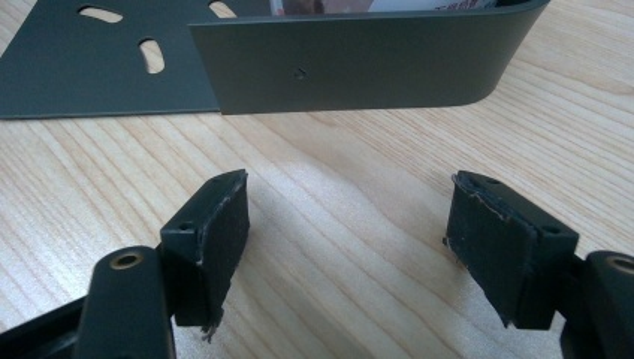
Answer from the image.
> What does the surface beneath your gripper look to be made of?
Light wood or wood laminate
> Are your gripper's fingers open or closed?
Open
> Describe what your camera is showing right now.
Two black gripper fingers with worn edges are spread above a pale wood-grain surface, with a dark, slotted flat piece and a dark upright wall with a rounded corner behind them.
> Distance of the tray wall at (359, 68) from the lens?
About 0.113 m.
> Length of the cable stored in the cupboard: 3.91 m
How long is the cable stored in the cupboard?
The cable stored in the cupboard is 3.91 m long.
